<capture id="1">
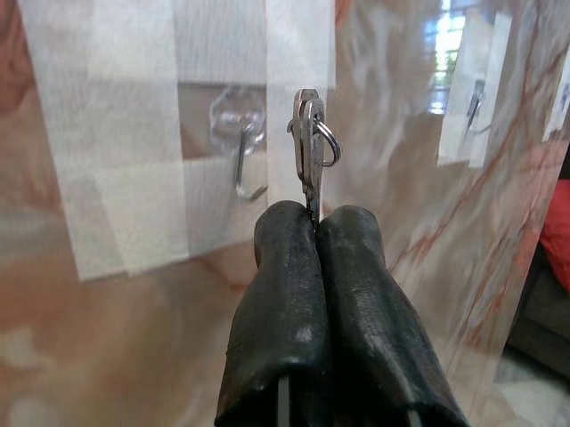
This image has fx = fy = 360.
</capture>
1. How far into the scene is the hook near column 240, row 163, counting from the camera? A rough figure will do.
5 inches
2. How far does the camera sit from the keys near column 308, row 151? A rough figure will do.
4 inches
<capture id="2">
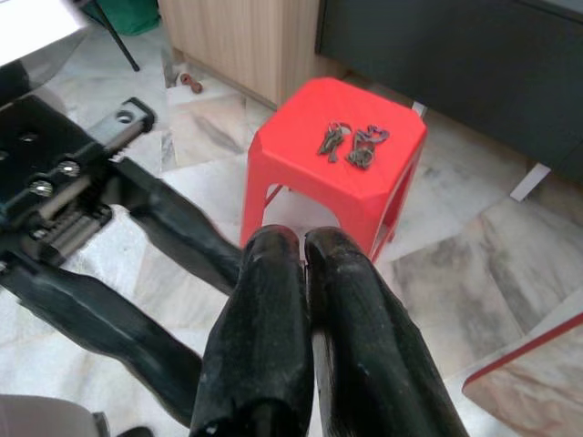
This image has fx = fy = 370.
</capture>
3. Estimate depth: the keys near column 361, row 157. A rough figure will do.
25 inches
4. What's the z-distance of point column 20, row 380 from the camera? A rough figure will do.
32 inches
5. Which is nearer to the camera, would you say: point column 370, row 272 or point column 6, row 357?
point column 370, row 272
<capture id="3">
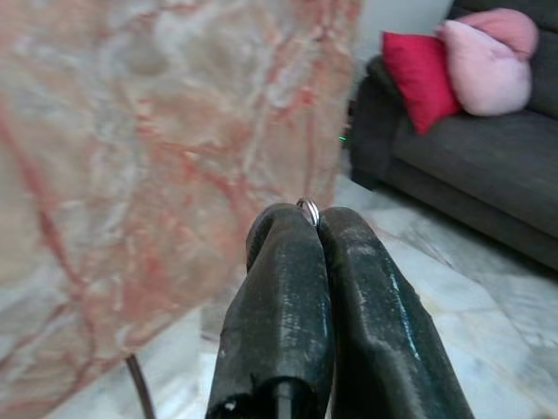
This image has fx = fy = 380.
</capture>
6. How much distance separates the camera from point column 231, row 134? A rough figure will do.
27 inches
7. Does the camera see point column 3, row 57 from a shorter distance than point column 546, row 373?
yes
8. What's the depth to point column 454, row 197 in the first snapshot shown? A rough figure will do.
10 inches
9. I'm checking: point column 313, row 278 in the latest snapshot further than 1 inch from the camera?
yes
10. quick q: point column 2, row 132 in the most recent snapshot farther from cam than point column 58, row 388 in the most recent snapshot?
no
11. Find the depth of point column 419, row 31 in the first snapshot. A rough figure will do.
7 inches
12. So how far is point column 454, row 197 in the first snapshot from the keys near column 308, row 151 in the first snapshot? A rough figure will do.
8 inches
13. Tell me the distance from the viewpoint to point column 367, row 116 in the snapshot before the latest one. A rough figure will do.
28 inches
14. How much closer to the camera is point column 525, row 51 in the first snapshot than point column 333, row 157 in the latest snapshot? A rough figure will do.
29 inches
